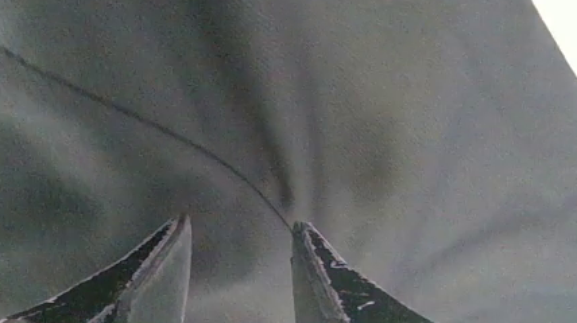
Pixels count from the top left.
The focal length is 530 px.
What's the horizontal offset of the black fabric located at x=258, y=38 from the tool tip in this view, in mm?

5 right

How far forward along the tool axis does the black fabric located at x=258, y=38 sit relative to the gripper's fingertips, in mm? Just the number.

40

